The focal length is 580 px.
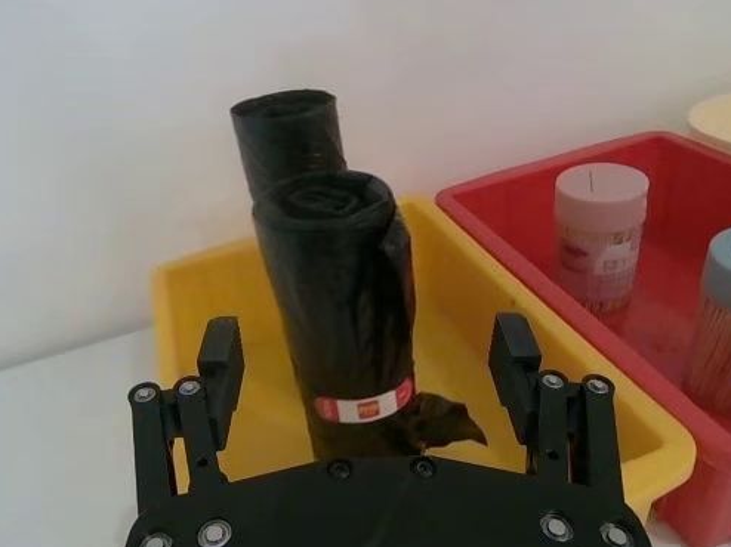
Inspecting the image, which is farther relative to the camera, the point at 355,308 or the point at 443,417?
the point at 443,417

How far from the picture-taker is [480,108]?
1.392ft

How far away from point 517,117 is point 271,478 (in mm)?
386

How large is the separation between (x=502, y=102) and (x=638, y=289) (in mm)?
164

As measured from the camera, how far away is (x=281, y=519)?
10.5 cm

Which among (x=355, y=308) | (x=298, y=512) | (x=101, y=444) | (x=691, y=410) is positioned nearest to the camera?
(x=298, y=512)

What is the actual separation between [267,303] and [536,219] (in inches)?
8.11

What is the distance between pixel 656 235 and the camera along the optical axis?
45.5 centimetres

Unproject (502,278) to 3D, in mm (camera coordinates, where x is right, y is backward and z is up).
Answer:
(71, -306, -3)

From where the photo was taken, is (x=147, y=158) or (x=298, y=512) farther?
(x=147, y=158)

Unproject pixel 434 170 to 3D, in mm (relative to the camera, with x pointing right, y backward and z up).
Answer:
(50, -427, 75)

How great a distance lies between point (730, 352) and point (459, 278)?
5.60 inches

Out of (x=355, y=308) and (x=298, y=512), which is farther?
(x=355, y=308)

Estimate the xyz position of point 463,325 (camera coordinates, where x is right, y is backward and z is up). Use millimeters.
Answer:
(61, -367, -33)

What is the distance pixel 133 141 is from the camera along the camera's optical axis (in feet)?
1.13

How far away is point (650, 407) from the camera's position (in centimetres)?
22.1

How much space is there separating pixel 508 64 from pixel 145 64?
0.809 feet

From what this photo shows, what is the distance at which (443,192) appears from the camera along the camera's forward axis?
40.8 centimetres

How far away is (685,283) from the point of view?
1.342 ft

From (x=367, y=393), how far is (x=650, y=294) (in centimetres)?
27.9

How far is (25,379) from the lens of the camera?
39.9cm

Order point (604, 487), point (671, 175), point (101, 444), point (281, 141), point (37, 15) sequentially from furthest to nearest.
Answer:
point (671, 175) > point (101, 444) > point (37, 15) > point (281, 141) > point (604, 487)

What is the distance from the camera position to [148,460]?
0.13 m
